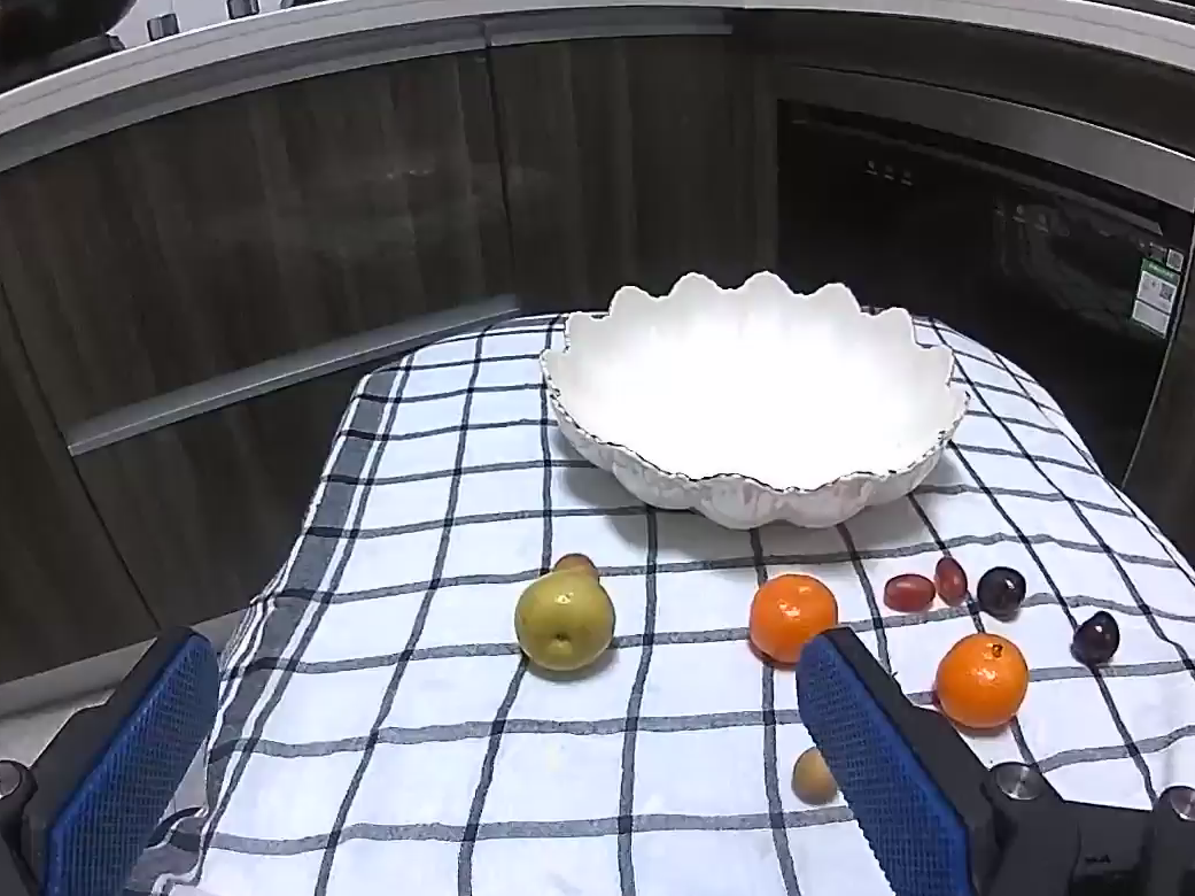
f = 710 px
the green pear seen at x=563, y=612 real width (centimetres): 4.8
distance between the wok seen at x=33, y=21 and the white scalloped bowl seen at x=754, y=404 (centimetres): 92.2
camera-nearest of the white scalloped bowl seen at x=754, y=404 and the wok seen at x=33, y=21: white scalloped bowl
